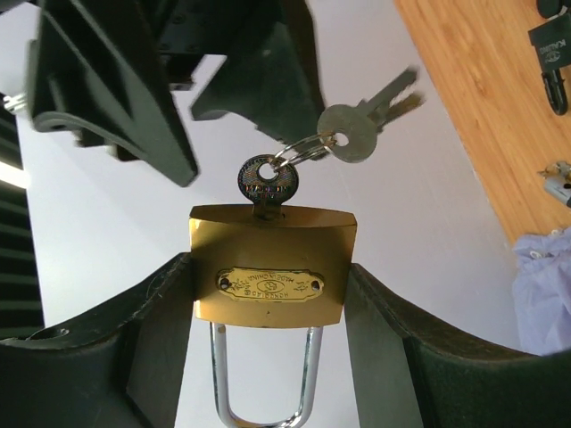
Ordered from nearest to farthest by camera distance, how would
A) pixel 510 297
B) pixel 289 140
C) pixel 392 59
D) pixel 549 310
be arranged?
pixel 289 140 → pixel 549 310 → pixel 510 297 → pixel 392 59

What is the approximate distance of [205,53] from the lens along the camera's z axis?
193 mm

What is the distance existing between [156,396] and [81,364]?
0.043 meters

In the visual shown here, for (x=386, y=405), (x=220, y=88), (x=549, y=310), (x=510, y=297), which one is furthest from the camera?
(x=510, y=297)

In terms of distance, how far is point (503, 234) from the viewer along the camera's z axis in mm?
697

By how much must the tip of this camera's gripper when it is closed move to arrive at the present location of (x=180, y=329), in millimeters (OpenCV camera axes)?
(-26, 15, -34)

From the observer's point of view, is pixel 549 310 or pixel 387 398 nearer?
pixel 387 398

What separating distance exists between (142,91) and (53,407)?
9.4 centimetres

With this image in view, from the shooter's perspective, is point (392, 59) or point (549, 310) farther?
point (392, 59)

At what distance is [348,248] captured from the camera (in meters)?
0.132

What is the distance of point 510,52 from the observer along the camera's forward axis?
50.7 centimetres

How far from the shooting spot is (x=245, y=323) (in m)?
0.139

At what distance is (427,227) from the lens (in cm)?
72.1

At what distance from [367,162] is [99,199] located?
1.925ft

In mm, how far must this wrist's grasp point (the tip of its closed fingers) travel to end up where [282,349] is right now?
612

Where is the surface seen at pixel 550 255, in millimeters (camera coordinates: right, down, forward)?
(376, 59, 554)

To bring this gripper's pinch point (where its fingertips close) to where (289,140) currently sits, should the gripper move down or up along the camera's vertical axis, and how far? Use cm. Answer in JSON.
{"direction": "up", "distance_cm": 5.3}

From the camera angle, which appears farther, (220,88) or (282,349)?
(282,349)

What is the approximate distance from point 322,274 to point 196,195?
71.1cm

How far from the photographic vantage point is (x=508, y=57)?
0.513 m

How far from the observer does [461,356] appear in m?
0.061

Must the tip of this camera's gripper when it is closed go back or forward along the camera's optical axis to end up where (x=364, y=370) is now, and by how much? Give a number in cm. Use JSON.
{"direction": "back", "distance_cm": 4.1}

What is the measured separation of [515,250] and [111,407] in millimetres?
692

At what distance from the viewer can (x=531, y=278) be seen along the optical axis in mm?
559

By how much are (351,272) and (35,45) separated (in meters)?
0.148

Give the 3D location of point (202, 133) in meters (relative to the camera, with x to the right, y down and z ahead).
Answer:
(-0.184, -0.177, 0.844)

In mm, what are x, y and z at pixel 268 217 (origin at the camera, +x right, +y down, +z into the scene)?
(-6, 1, 131)
